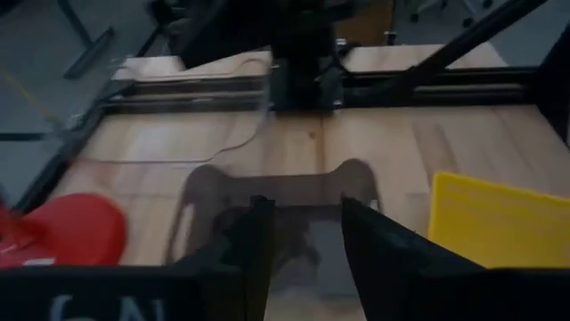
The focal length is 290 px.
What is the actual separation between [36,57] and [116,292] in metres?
3.344

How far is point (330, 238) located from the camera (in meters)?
0.335

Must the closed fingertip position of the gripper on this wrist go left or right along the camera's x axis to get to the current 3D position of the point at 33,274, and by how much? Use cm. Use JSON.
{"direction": "left", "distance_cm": 4.0}

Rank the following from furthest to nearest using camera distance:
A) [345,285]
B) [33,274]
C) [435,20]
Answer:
[435,20] > [345,285] > [33,274]

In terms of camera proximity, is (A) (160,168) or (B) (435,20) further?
(B) (435,20)

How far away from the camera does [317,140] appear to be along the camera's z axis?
0.434 meters

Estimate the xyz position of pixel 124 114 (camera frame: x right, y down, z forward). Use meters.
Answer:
(-0.285, -0.085, 0.502)

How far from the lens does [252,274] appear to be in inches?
2.56

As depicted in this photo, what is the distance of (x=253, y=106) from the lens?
0.487 m

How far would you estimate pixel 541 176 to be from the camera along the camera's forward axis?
1.212 ft

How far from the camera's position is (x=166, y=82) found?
1.748 feet

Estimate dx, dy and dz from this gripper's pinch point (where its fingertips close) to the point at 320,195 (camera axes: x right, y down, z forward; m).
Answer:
(0.032, 0.023, 0.263)

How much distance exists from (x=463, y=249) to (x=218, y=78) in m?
0.462

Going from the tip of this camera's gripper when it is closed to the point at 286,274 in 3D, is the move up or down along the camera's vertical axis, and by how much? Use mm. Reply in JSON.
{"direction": "down", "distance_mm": 101}

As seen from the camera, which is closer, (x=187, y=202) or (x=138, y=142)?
(x=187, y=202)

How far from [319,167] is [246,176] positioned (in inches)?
4.02

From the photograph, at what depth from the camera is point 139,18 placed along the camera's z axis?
2.839m

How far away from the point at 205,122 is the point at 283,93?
0.137 meters

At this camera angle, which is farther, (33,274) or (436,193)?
(436,193)

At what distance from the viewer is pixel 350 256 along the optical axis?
0.096m

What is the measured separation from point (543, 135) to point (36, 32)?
150.77 inches

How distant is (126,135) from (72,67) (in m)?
2.451

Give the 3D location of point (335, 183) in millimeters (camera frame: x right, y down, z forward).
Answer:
(64, 27, 384)

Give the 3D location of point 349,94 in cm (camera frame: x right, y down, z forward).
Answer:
(10.1, -11.0, 46.8)

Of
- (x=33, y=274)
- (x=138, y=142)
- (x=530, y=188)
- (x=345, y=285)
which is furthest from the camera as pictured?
(x=138, y=142)

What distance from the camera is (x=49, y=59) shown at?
242.2 centimetres

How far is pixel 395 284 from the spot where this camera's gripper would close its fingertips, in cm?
4.6
